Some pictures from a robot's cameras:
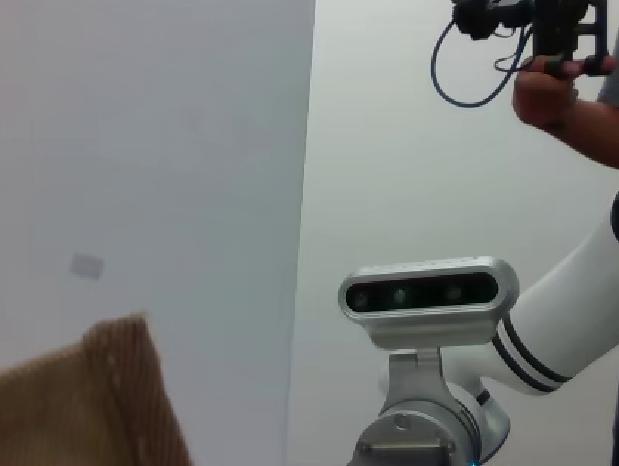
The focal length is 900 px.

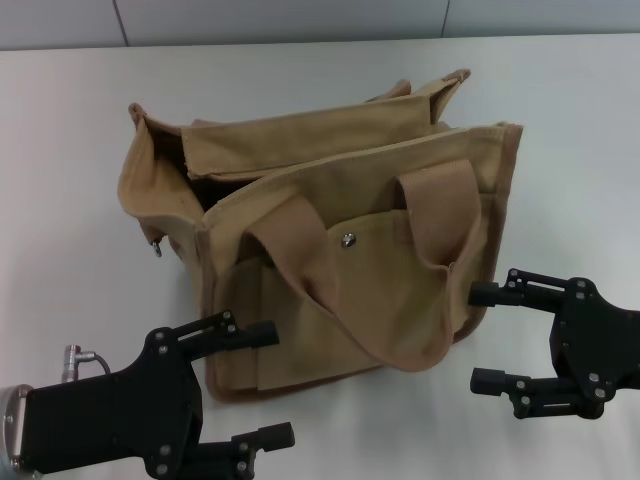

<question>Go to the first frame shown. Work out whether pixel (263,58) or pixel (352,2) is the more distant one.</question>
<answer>pixel (352,2)</answer>
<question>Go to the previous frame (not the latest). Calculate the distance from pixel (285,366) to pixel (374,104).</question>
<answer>5 feet</answer>
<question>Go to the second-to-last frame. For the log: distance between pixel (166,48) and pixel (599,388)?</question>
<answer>5 feet</answer>
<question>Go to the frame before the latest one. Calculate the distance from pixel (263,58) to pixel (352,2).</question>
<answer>5 feet</answer>
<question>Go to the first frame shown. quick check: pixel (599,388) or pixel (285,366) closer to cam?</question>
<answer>pixel (285,366)</answer>
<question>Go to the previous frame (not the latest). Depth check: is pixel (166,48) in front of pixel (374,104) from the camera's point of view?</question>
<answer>yes</answer>
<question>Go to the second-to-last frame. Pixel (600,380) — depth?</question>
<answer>7 feet</answer>
